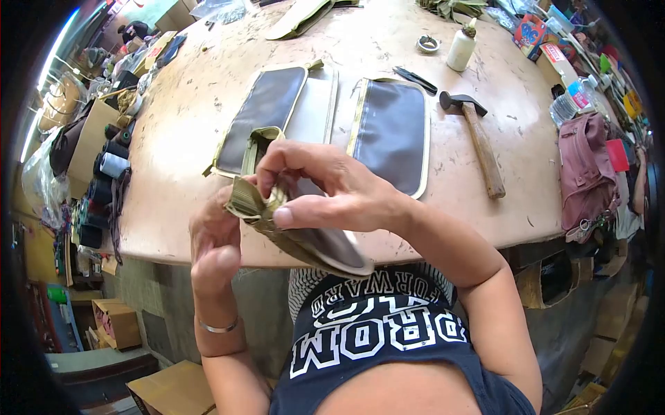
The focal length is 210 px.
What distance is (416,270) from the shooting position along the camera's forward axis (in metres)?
0.356

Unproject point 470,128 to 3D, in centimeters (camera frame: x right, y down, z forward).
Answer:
(23.2, -14.2, 29.7)

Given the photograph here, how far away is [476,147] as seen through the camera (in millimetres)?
287

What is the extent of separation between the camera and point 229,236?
0.171 m

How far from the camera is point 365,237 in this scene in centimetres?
30.2

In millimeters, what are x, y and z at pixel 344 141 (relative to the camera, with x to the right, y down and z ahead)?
(12, -111, 331)

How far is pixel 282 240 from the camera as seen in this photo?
0.448 ft

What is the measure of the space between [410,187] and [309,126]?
0.185 meters

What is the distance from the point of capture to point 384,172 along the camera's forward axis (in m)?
0.299

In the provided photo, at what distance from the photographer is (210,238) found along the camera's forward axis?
0.441ft

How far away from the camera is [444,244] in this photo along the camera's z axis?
186 millimetres

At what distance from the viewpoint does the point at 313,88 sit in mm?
328

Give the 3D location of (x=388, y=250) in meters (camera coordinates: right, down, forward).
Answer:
(0.073, 0.057, 0.293)

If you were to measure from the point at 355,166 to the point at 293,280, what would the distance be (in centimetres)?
39.0

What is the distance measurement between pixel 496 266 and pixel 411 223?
145mm
